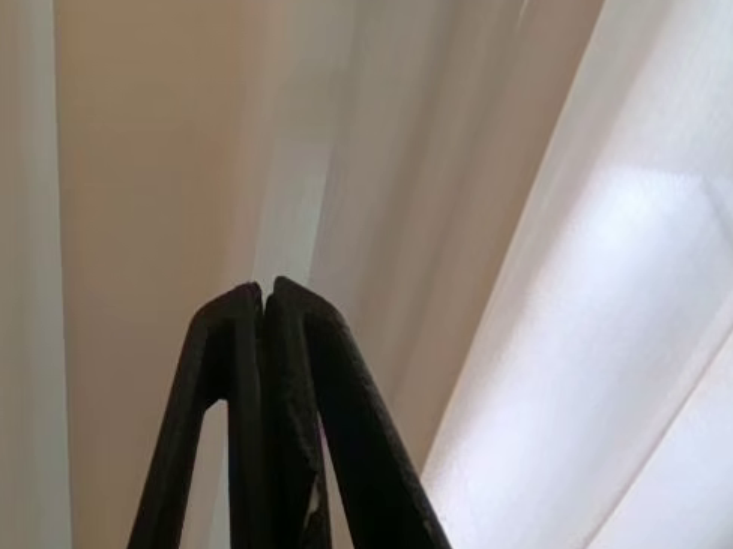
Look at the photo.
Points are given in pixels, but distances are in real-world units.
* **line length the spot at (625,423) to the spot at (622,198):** 205 millimetres
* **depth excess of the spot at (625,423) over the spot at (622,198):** 133 millimetres
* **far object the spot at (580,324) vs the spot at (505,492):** the spot at (505,492)
